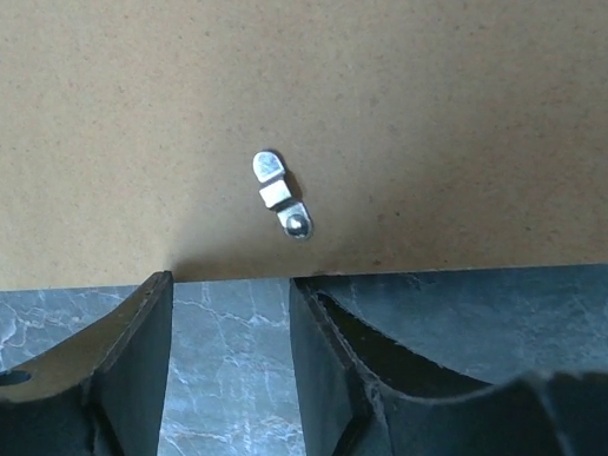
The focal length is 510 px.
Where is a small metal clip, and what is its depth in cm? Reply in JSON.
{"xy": [284, 204], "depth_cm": 13.2}
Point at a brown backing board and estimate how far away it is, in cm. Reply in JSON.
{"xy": [482, 86], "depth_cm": 10.0}
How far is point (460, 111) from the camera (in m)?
0.103
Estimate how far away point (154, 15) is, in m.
0.139
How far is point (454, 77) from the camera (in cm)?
10.2
